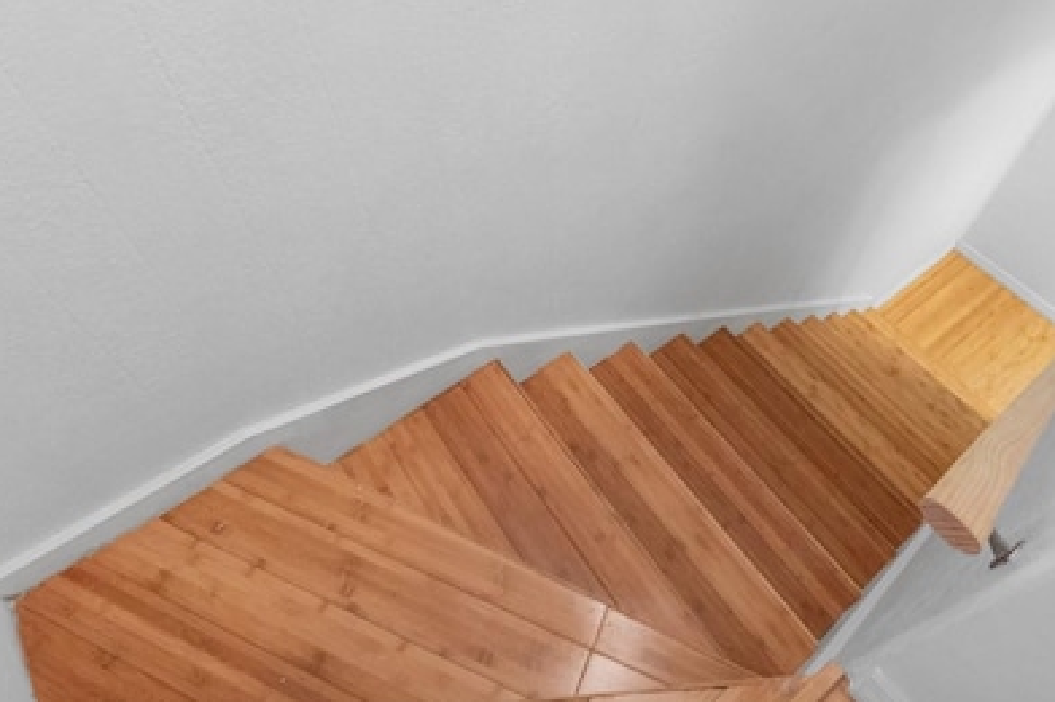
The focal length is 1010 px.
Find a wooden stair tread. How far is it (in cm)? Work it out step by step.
Pixel: (318, 617)
Endpoints: (17, 611), (744, 671)
Apparent size = sqrt((744 - 17)^2 + (671 - 611)^2) = 729 px
True size ≈ 92.0 cm
Distance = focal length * true size / apparent size = 1010 * 92.0 / 729 = 127.5 cm
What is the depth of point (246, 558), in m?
1.342
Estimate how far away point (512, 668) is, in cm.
124.0
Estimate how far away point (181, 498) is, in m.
1.397
